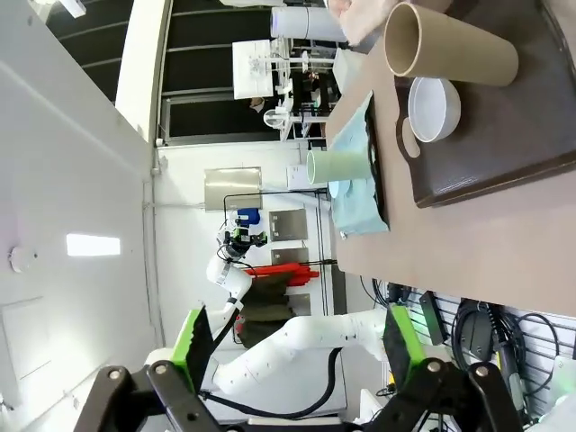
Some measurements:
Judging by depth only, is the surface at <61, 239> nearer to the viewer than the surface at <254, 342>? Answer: yes
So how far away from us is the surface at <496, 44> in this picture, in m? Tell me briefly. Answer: I'd say 0.28 m.
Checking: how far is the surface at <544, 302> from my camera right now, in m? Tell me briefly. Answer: Depth: 0.30 m.
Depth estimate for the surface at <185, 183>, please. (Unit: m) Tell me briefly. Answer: Close to 4.05 m.
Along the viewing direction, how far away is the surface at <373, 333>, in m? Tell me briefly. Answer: The camera is 0.98 m from the surface at <373, 333>.
